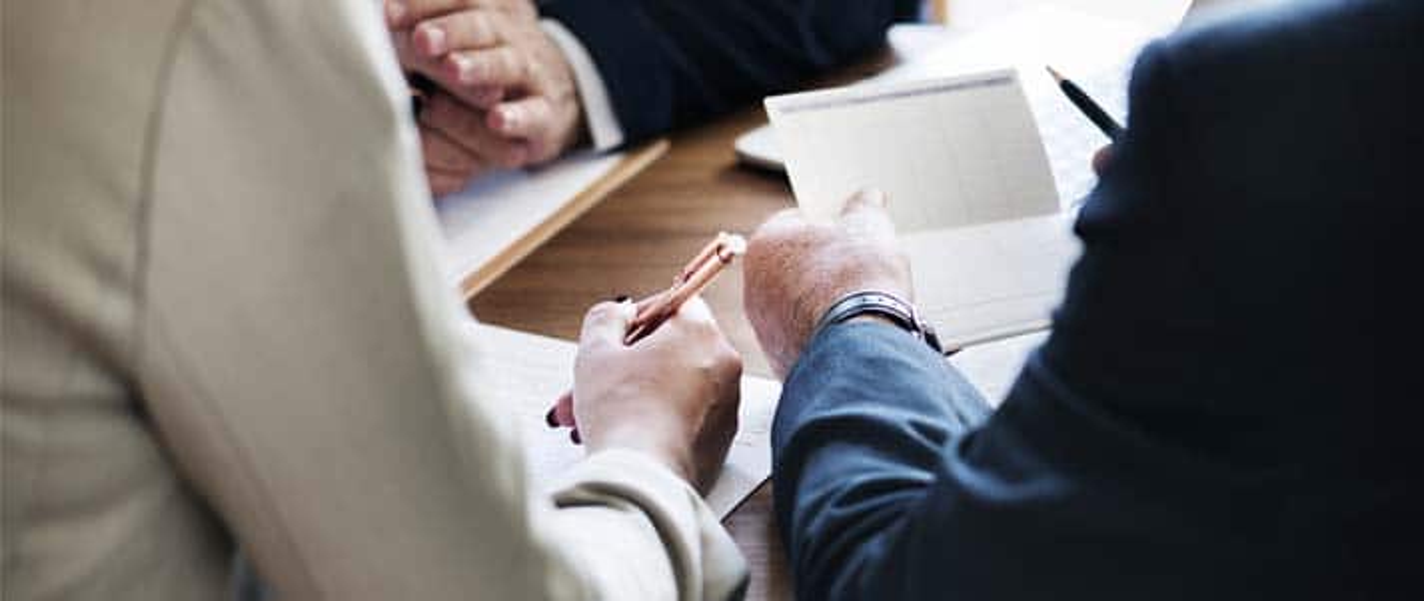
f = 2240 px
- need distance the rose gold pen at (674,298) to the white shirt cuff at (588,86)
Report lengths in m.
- 0.358 metres.
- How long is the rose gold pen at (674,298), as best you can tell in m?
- 0.134 metres.
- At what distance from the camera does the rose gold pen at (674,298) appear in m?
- 1.127 metres.
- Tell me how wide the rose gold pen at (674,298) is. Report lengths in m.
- 0.012 metres.
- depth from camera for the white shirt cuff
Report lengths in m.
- 1.452 metres.
